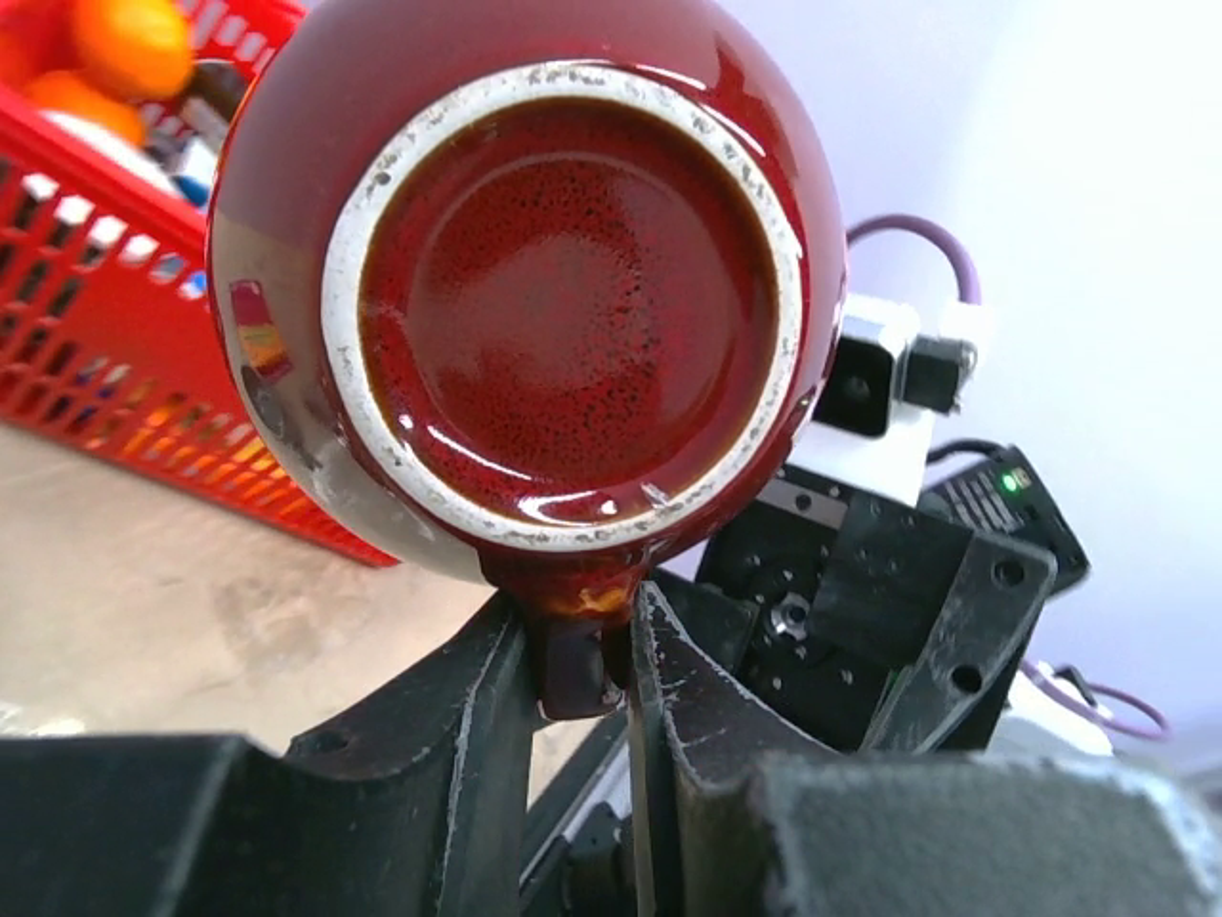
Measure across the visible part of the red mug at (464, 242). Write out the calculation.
True size ≈ 8.3 cm
Edge pixels: (250, 92), (780, 463)
Size in pixels = sqrt((780 - 250)^2 + (463 - 92)^2) = 647 px
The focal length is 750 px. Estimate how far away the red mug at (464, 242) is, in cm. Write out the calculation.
Depth = focal length * true size / size in pixels = 750 * 8.3 / 647 = 9.6 cm
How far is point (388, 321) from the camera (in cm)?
9.1
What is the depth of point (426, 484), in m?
0.093
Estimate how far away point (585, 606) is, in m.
0.112
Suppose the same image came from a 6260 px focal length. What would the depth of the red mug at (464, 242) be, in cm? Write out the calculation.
Depth = focal length * true size / size in pixels = 6260 * 8.3 / 647 = 80.3 cm
